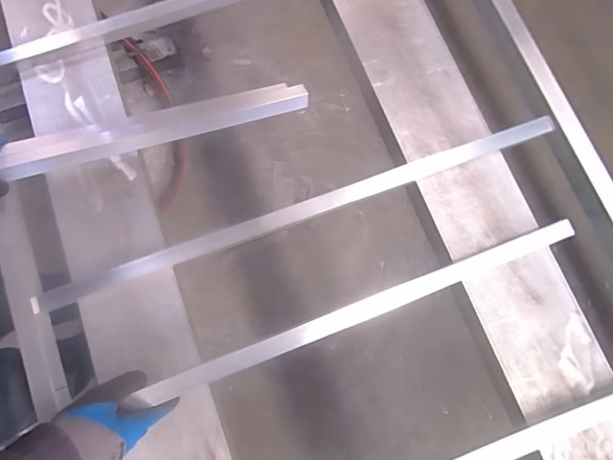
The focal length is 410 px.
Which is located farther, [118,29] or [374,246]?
[374,246]

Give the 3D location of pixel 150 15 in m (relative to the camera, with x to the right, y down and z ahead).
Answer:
(-0.267, -0.366, 0.680)

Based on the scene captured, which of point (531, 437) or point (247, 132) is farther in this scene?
point (247, 132)

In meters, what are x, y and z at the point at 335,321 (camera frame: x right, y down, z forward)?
(0.037, 0.125, 0.565)

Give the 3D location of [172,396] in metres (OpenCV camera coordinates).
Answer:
(-0.171, 0.212, 0.508)

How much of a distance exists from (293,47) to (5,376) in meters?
1.38

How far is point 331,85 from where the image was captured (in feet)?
5.34

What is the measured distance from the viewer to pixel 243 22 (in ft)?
4.89

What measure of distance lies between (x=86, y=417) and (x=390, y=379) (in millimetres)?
1013

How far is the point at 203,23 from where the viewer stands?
1.48 meters

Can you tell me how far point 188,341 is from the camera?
606mm

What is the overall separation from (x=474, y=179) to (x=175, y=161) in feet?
3.52

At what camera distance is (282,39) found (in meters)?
1.54

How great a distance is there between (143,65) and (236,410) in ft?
4.01

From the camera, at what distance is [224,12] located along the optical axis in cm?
146.0

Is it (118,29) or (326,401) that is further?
(326,401)

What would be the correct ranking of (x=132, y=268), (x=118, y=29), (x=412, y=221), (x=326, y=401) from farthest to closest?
1. (x=412, y=221)
2. (x=326, y=401)
3. (x=118, y=29)
4. (x=132, y=268)

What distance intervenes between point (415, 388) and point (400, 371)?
0.199ft

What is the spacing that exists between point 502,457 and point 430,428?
739 millimetres

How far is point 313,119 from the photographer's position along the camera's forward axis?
1.49 meters

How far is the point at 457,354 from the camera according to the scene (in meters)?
1.25

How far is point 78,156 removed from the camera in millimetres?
565

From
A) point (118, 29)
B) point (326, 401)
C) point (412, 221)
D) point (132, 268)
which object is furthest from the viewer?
point (412, 221)
